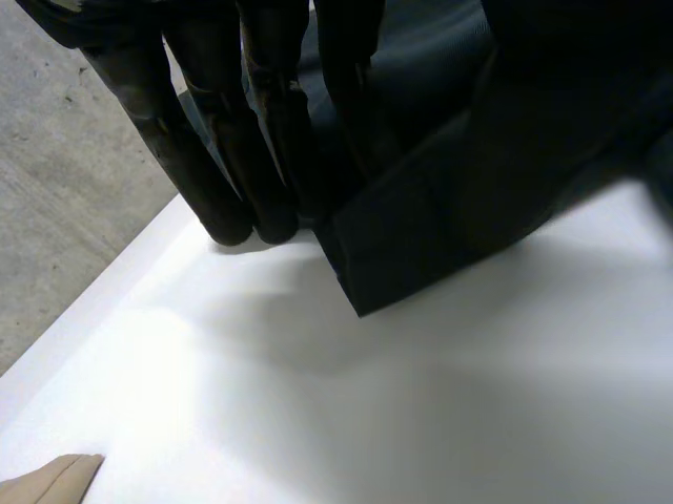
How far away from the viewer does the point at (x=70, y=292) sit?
44.4cm
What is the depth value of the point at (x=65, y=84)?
45.2cm
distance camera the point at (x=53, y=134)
44.1cm
